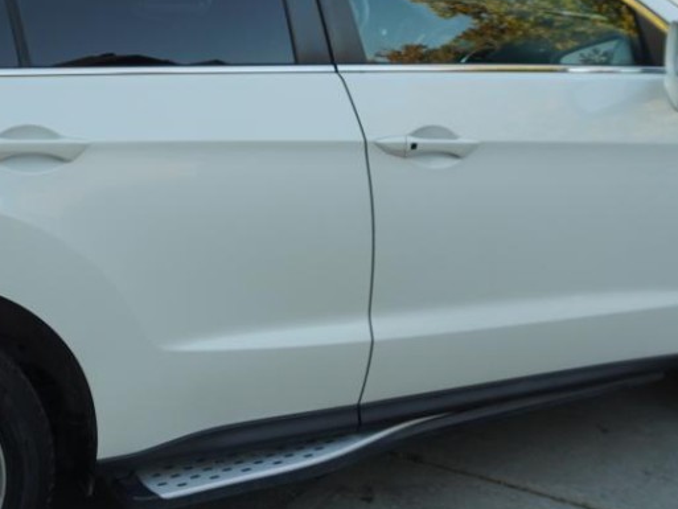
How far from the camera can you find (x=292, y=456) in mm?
3245

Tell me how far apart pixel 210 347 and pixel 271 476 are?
0.38 meters

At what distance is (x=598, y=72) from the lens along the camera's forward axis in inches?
140

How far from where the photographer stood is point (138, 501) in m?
3.00

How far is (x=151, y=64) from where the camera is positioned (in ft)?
9.61

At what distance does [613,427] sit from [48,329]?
2.17 m

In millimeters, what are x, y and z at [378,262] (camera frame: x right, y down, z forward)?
(97, 19, 3206)

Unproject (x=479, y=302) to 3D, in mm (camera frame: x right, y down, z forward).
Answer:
(372, 127, 3416)

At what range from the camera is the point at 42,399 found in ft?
10.1

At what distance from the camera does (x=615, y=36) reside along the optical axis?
3641 millimetres

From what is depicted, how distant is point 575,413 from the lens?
4400mm

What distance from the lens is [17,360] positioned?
2.93m

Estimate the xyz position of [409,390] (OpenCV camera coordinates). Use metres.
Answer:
(0.18, 0.37, 3.39)

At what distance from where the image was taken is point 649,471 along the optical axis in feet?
12.9

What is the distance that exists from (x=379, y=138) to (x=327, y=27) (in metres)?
0.32

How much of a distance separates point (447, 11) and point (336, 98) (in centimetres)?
52
